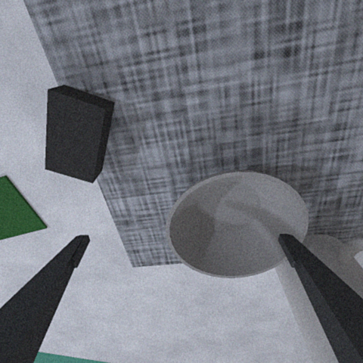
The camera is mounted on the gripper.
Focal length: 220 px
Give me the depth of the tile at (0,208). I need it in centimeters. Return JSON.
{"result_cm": 20.7}
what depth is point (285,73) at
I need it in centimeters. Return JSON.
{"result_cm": 14.5}
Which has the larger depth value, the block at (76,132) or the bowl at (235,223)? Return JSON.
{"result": "bowl"}
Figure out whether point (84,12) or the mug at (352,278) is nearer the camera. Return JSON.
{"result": "point (84,12)"}
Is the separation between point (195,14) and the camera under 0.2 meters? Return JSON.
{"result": true}
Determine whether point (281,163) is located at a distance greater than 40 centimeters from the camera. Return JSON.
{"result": false}
